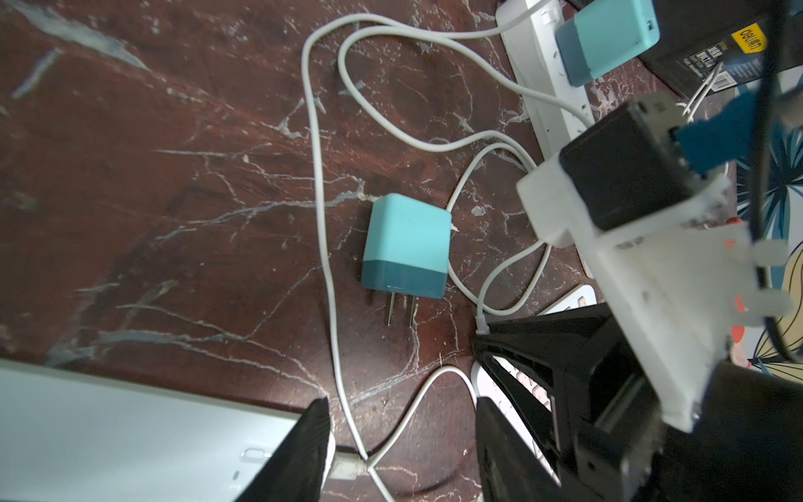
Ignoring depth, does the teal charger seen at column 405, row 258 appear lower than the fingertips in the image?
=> No.
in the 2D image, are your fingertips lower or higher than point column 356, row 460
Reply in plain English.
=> In the 2D image, the fingertips appear higher than point column 356, row 460.
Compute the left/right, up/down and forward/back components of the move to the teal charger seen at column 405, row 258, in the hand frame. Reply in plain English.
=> Should be 0.3 cm to the right, 2.4 cm up and 5.6 cm forward.
